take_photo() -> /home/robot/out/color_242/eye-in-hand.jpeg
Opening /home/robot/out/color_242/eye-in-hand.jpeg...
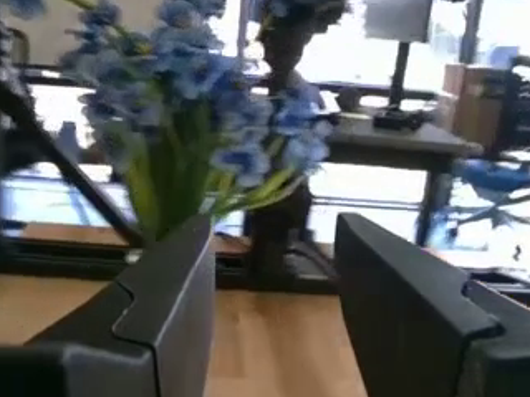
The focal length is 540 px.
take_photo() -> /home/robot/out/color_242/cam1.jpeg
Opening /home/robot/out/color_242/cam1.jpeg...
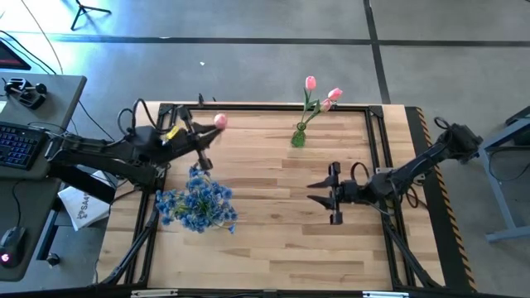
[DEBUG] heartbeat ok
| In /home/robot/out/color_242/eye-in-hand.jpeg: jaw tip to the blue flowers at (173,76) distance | 25.6 centimetres |
